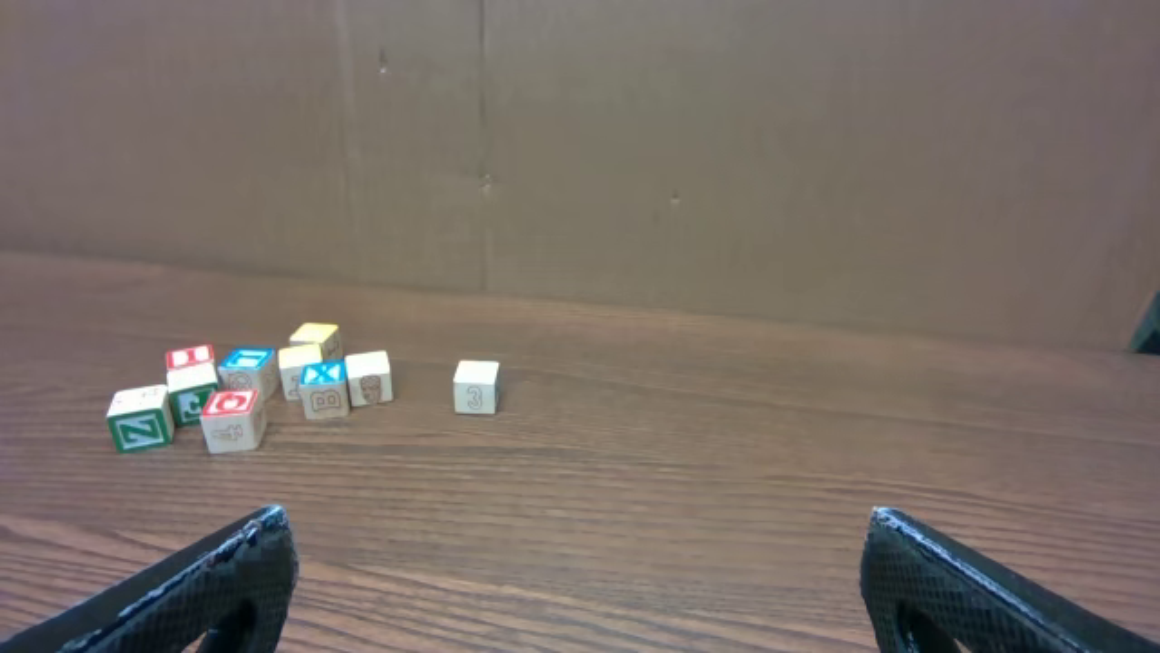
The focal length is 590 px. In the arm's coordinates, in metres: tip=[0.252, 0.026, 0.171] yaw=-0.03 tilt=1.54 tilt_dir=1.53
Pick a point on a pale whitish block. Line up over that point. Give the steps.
Pale whitish block: pixel (477, 372)
Where the gripper would land: below the image
Offset right in the image ≈ -0.066 m
Offset up in the image ≈ 0.305 m
Image right, in the arm's axes = (cos(yaw), sin(yaw)) = (cos(-0.03), sin(-0.03)) = (1.000, -0.030)
Image up, in the arm's axes = (-sin(yaw), cos(yaw)) = (0.030, 1.000)
Move = offset right · image right + offset up · image up = -0.066 · (1.000, -0.030) + 0.305 · (0.030, 1.000) = (-0.057, 0.307) m
Goal = tip + move = (0.252, 0.026) + (-0.057, 0.307) = (0.195, 0.333) m
Length of the move = √((-0.057)² + 0.307²) = 0.312 m
Lined up before the move (within 0.02 m)? 0.312 ≥ 0.02, so no
